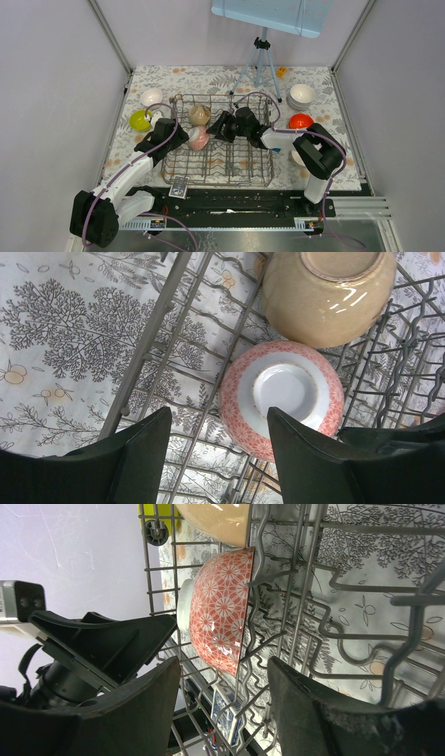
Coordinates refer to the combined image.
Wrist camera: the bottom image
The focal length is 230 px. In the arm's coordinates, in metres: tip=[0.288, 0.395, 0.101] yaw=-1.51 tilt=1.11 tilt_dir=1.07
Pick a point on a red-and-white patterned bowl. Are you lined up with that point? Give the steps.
Red-and-white patterned bowl: pixel (220, 609)
Spot straight below the gripper: (313, 634)
Error right in the picture ≈ -0.018 m
Error up in the picture ≈ 0.029 m
Picture right, in the arm's axes = (cos(yaw), sin(yaw)) = (cos(-1.51), sin(-1.51)) = (0.061, -0.998)
Picture up, in the arm's axes = (-sin(yaw), cos(yaw)) = (0.998, 0.061)
Move = error right × picture right + error up × picture up = -0.018 × (0.061, -0.998) + 0.029 × (0.998, 0.061) = (0.028, 0.020) m
Target = tip + move = (0.288, 0.395) + (0.028, 0.020) = (0.316, 0.415) m
Distance to move = √(0.028² + 0.020²) = 0.034 m
Lined up (within 0.02 m)? 0.034 ≥ 0.02, so no
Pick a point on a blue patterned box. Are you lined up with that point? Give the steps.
Blue patterned box: pixel (227, 713)
Spot straight below the gripper: (313, 634)
Error right in the picture ≈ -0.125 m
Error up in the picture ≈ -0.172 m
Picture right, in the arm's axes = (cos(yaw), sin(yaw)) = (cos(-1.51), sin(-1.51)) = (0.061, -0.998)
Picture up, in the arm's axes = (-sin(yaw), cos(yaw)) = (0.998, 0.061)
Move = error right × picture right + error up × picture up = -0.125 × (0.061, -0.998) + (-0.172) × (0.998, 0.061) = (-0.179, 0.114) m
Target = tip + move = (0.288, 0.395) + (-0.179, 0.114) = (0.109, 0.509) m
Distance to move = √((-0.179)² + 0.114²) = 0.212 m
Lined up (within 0.02 m)? 0.212 ≥ 0.02, so no
